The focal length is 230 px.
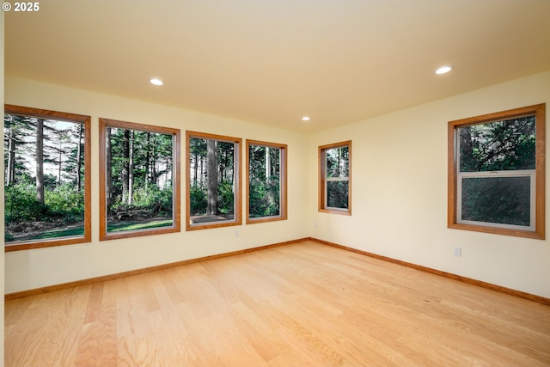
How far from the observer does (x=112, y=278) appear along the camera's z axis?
303 cm

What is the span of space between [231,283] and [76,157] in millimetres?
2603

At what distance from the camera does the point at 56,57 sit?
2.13 m

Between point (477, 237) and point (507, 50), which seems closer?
point (507, 50)

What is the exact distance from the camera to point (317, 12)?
1.58 metres

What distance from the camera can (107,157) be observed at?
3.14 metres

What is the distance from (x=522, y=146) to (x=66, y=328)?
512 centimetres

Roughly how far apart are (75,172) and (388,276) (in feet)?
14.5

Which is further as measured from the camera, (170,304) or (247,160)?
(247,160)

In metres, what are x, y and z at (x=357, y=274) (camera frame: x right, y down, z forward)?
(1.17, 1.30, 3.22)

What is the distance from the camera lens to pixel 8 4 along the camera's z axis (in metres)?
1.50

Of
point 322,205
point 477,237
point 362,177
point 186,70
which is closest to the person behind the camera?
point 186,70

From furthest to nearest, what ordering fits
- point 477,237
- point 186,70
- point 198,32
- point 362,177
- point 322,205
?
point 322,205 → point 362,177 → point 477,237 → point 186,70 → point 198,32

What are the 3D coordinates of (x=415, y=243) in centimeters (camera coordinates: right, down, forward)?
(215, 92, 345)

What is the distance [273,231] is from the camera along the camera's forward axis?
15.4ft

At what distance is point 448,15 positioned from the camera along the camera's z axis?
1.60 meters

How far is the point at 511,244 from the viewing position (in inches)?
104

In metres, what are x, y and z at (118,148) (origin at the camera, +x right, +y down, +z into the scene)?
(-2.28, -0.51, 3.27)

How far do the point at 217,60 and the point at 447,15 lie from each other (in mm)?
1865

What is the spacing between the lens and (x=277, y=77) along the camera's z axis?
8.26 feet

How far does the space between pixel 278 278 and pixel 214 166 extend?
2.23 metres

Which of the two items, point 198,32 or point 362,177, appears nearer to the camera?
point 198,32

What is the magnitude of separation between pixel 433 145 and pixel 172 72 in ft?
11.7
